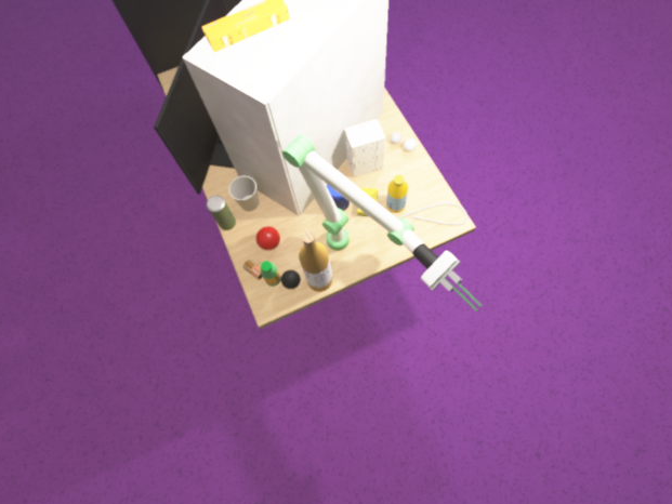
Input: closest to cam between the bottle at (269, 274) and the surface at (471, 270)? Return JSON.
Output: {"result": "bottle at (269, 274)"}
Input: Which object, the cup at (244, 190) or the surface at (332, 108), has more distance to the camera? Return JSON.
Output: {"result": "cup at (244, 190)"}
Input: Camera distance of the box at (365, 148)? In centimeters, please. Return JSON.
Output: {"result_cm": 139}
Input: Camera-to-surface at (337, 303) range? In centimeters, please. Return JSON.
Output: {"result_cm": 214}
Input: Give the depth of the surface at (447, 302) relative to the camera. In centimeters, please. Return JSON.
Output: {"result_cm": 211}
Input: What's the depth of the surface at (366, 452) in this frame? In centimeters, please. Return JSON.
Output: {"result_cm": 189}
